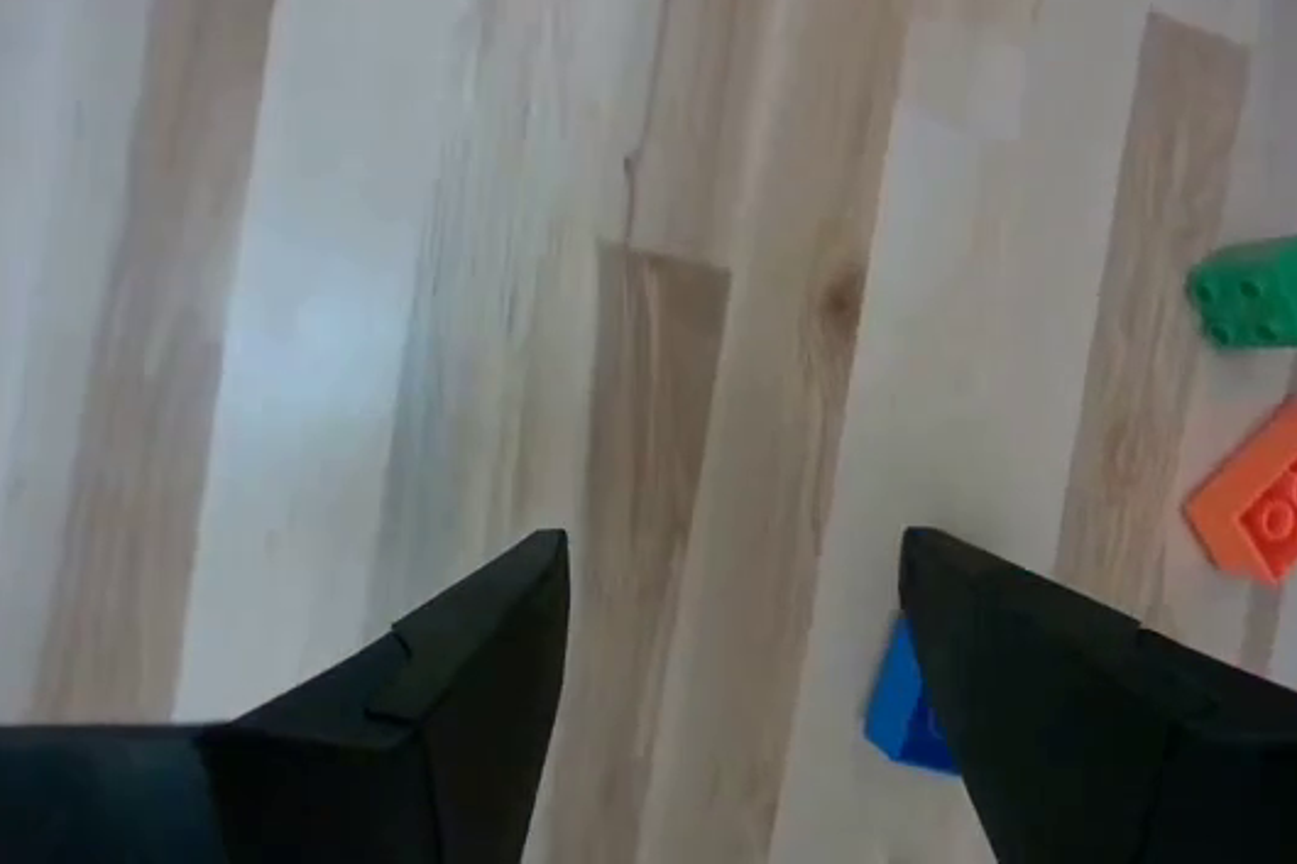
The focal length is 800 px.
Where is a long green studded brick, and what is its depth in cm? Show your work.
Position in the image: (1259, 287)
Edge pixels: (1256, 244), (1271, 345)
Apparent size = sqrt((1271 - 1256)^2 + (345 - 244)^2) = 102 px
Actual size: about 3.4 cm
Depth = focal length * actual size / apparent size = 800 * 3.4 / 102 = 26.7 cm
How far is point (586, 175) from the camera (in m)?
0.220
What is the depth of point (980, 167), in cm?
25.1
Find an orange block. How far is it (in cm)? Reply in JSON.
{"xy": [1285, 485], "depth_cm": 26.4}
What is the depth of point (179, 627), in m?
0.202
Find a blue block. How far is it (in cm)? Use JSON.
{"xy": [901, 718], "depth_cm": 23.5}
